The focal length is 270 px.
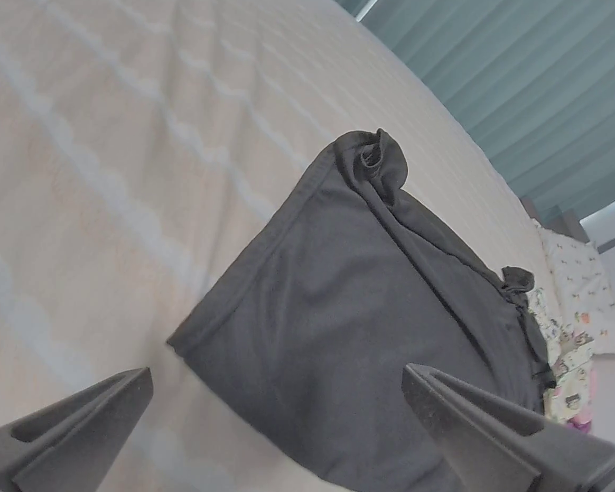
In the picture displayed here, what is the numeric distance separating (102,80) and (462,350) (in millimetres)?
420

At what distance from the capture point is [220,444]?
0.366ft

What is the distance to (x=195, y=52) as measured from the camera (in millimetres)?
224

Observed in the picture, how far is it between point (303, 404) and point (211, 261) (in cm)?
9.8

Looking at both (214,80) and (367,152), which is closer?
(214,80)

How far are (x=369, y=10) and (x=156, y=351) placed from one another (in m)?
1.657

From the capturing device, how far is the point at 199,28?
0.247m

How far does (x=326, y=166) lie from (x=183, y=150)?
13.5 cm

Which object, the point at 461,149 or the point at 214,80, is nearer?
the point at 214,80

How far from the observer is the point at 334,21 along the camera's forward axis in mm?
667

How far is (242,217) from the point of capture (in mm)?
176

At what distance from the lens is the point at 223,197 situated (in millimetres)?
174

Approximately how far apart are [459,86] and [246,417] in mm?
1673

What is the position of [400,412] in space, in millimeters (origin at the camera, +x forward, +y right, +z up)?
(184, 72, -124)

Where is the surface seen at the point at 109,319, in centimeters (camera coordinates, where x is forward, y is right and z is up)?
(10.6, -9.1, -3.5)

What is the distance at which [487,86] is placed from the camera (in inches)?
46.12

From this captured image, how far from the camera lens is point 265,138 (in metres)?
0.227

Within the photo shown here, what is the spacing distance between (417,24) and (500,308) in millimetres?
1421

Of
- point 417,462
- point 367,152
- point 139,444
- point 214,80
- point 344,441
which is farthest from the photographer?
point 367,152

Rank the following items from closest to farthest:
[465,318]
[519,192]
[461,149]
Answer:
[465,318] < [461,149] < [519,192]

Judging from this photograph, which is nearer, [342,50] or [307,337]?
[307,337]

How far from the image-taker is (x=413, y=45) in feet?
3.868

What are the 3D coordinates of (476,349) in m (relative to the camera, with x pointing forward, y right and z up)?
(0.297, 0.207, -0.124)
